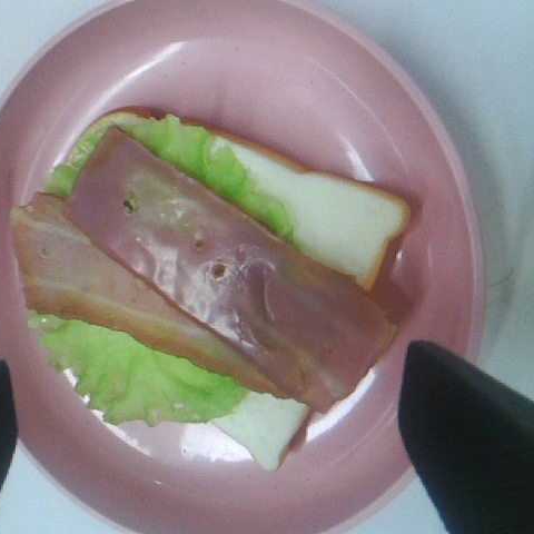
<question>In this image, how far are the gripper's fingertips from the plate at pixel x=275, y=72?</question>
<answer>0.131 metres</answer>
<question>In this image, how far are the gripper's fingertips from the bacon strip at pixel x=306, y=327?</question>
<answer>0.071 metres</answer>
